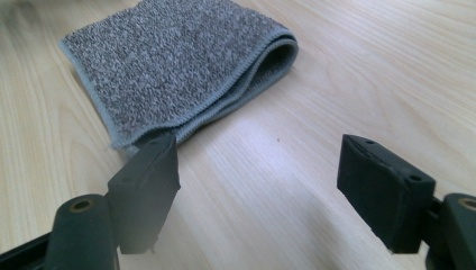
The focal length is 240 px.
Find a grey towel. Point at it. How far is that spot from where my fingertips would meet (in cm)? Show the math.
Where the fingertips would meet: pixel (256, 149), depth ~ 11.2 cm
Grey towel: pixel (177, 59), depth ~ 17.1 cm
Forward = object depth - fingertip depth = 17.1 - 11.2 = 5.9 cm
Right of the fingertips ~ -5.1 cm
Down from the fingertips ~ -6.0 cm
Total distance = sqrt(forward**2 + right**2 + down**2) = sqrt(5.9**2 + (-5.1)**2 + (-6.0)**2) = 9.8 cm
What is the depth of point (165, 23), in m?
0.196
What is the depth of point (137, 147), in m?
0.134
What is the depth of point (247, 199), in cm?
13.7
